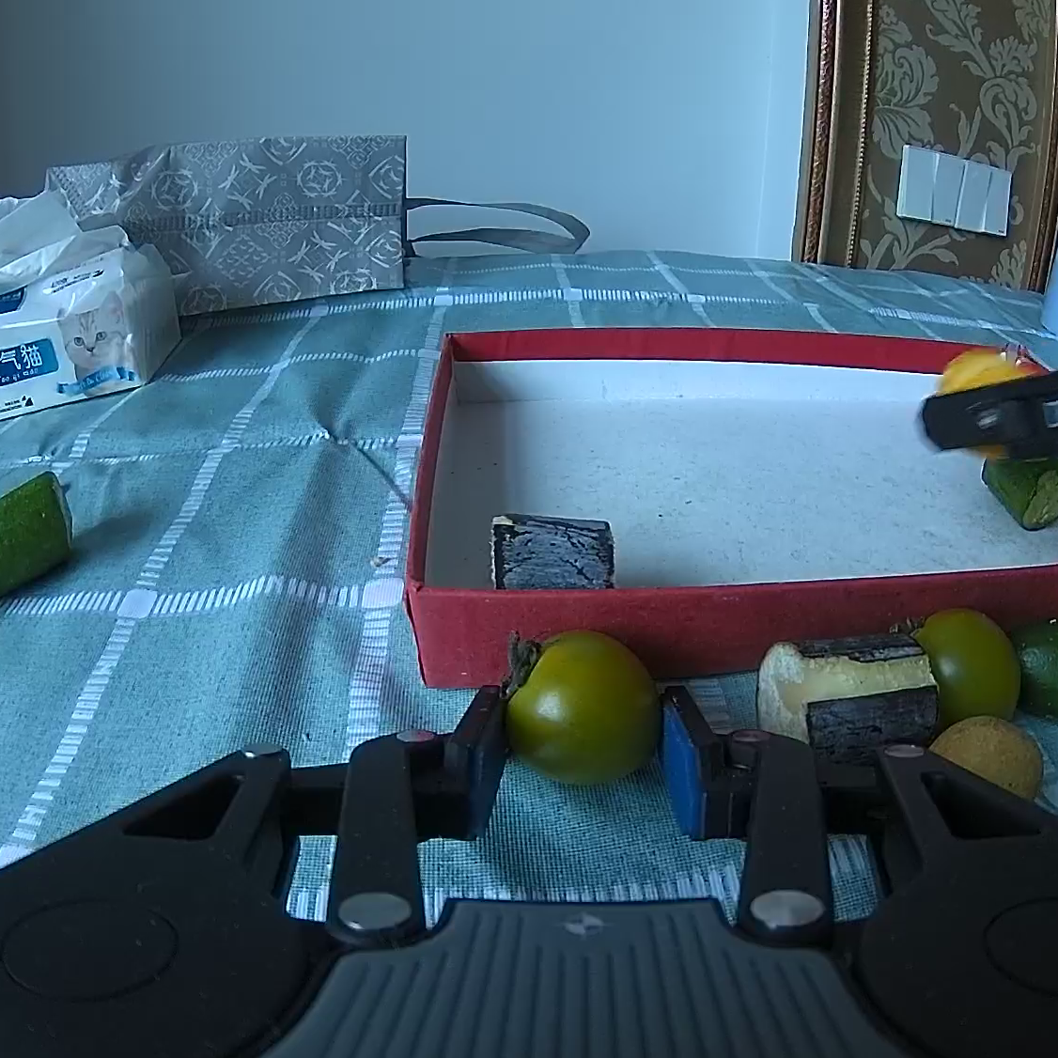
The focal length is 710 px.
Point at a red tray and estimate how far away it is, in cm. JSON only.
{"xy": [685, 630], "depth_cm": 17.1}
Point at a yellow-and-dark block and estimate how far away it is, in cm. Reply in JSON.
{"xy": [854, 691], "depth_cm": 14.5}
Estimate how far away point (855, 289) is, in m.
0.57
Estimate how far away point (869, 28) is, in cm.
57.5
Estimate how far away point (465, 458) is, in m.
0.28
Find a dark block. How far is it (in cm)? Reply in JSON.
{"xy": [553, 552], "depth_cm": 17.2}
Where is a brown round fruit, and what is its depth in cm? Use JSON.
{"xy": [987, 754], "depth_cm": 13.3}
